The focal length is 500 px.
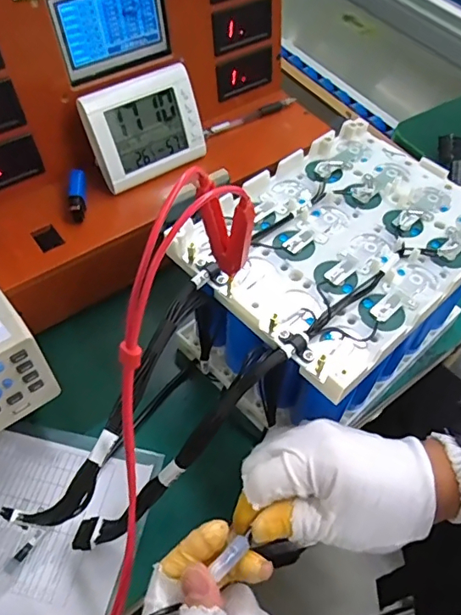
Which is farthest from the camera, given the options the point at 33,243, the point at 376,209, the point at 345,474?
the point at 33,243

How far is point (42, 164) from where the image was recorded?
0.489 meters

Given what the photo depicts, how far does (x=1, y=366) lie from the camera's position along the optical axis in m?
0.358

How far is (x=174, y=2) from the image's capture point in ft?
1.579

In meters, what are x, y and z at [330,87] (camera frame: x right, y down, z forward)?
(0.152, -0.335, 0.769)

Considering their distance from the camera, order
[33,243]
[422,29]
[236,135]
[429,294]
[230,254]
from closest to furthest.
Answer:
1. [230,254]
2. [429,294]
3. [33,243]
4. [236,135]
5. [422,29]

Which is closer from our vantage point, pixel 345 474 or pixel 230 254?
pixel 345 474

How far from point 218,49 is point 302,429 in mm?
416

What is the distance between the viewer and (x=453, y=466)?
0.304 metres

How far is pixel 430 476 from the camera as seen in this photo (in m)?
0.299

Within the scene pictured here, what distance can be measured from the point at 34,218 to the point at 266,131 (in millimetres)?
272

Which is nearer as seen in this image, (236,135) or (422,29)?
(236,135)

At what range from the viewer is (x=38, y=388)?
15.55 inches

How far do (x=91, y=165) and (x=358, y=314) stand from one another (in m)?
0.309

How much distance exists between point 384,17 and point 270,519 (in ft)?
3.751

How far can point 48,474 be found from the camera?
429 millimetres

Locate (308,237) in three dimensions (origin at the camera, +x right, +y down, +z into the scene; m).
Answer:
(0.061, -0.055, 0.392)

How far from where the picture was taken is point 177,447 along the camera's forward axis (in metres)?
0.449

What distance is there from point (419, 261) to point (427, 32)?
0.885 metres

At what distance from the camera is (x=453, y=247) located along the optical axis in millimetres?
385

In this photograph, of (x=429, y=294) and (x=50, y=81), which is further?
(x=50, y=81)

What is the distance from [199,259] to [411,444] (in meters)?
0.193

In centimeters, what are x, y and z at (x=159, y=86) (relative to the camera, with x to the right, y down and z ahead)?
(-6.7, -21.1, 48.2)
